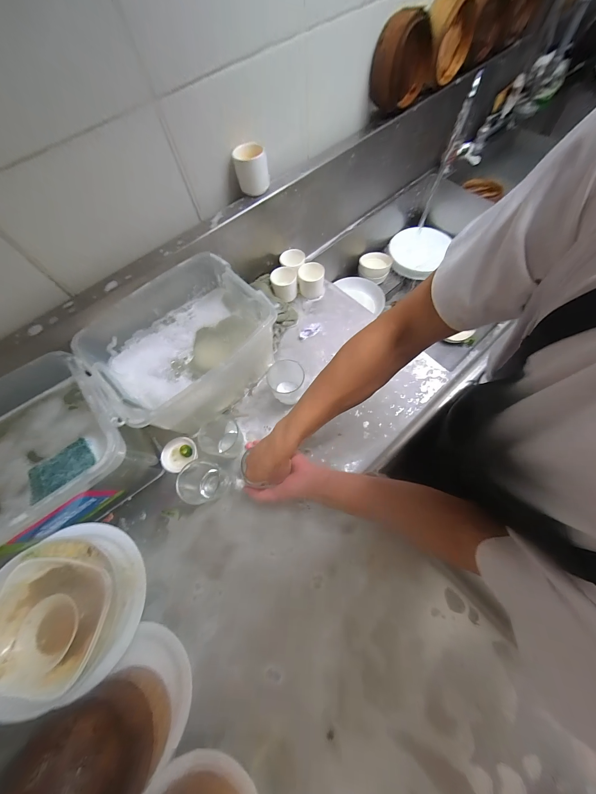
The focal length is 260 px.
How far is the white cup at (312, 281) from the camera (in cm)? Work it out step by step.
Edges: (311, 262), (311, 300)
Actual size ~ 10.2 cm
Apparent size = 300 - 262 = 38 px
Depth = focal length * actual size / apparent size = 260 * 10.2 / 38 = 69.8 cm
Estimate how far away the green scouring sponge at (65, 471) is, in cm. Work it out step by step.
Edges: (29, 488), (91, 449)
Actual size ~ 12.0 cm
Apparent size = sqrt((91 - 29)**2 + (488 - 449)**2) = 73 px
Depth = focal length * actual size / apparent size = 260 * 12.0 / 73 = 42.7 cm
